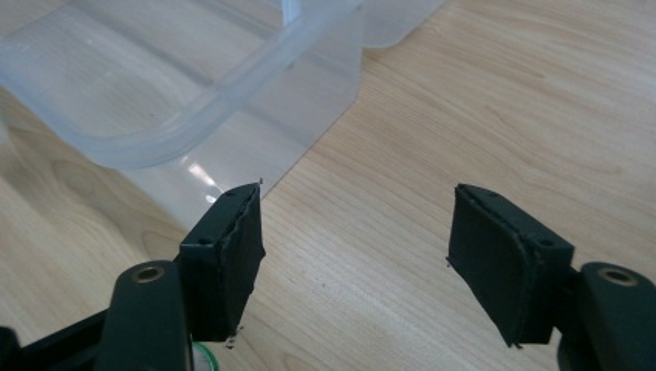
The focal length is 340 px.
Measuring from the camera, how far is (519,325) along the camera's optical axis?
71 mm

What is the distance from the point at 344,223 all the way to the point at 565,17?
297 millimetres

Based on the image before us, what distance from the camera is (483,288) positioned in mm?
84

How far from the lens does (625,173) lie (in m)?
0.229

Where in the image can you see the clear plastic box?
(194, 166)

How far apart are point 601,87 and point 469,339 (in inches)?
9.23

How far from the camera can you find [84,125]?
0.257 metres

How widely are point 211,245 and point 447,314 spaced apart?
160 millimetres

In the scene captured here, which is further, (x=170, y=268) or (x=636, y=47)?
(x=636, y=47)

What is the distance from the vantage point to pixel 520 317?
0.070 metres

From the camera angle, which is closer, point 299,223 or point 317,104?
point 299,223

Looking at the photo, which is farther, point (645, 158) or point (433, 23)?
point (433, 23)

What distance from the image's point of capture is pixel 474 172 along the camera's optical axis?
232mm

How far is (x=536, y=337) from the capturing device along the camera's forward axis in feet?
0.233

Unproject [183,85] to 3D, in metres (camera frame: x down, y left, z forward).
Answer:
(-0.082, 0.118, 0.275)

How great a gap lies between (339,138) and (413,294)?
0.390ft

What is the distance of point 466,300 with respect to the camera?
19.0 centimetres

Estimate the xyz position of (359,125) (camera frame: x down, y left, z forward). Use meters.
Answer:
(-0.044, -0.024, 0.253)
